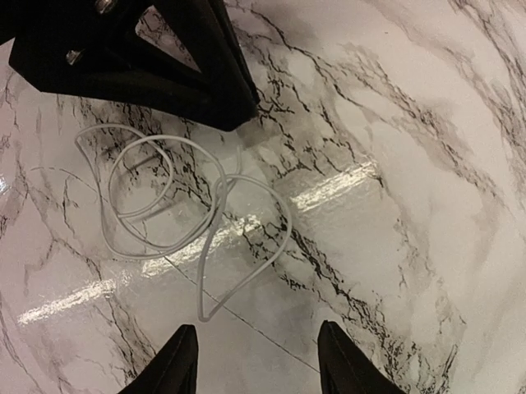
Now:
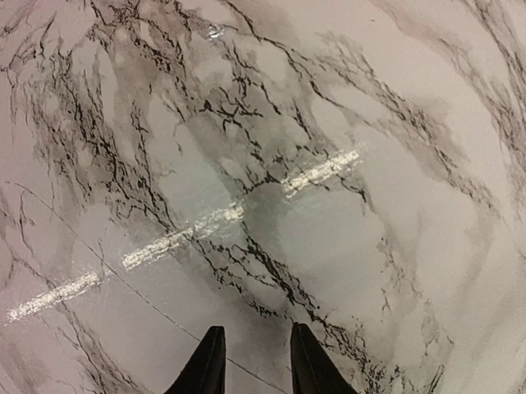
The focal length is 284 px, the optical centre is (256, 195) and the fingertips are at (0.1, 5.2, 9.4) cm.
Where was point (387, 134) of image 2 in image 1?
[400, 129]
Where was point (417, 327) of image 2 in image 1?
[432, 305]
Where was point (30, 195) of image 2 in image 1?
[76, 179]
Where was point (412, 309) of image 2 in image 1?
[426, 286]
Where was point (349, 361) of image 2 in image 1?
[370, 335]
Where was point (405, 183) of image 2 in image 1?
[417, 172]
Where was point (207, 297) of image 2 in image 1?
[242, 271]
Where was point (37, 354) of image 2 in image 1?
[67, 333]
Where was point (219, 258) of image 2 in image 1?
[255, 235]
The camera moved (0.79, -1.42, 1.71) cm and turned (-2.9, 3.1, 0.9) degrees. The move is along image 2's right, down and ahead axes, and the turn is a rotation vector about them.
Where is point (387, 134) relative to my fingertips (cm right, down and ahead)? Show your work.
Match in image 1: (400, 129)
Lens distortion: too large to triangulate
Estimated depth ≈ 11.5 cm
Right of the camera ≈ 5.8 cm
Down from the camera ≈ -2.7 cm
Offset = (right, down, depth) - fingertips = (5.8, -2.7, 11.5) - (0.1, 5.2, 9.4) = (5.7, -7.9, 2.1) cm
Is that point where the fingertips would close? no
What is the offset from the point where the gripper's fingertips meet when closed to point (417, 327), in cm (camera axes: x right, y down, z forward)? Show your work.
Match in image 1: (432, 305)
Lens distortion: too large to triangulate
Estimated depth ≈ 11.1 cm
Right of the camera ≈ 7.8 cm
Down from the camera ≈ 6.4 cm
Offset = (right, down, depth) - fingertips = (7.8, 6.4, 11.1) - (0.1, 5.2, 9.4) = (7.7, 1.2, 1.7) cm
Is that point where the fingertips would close? no
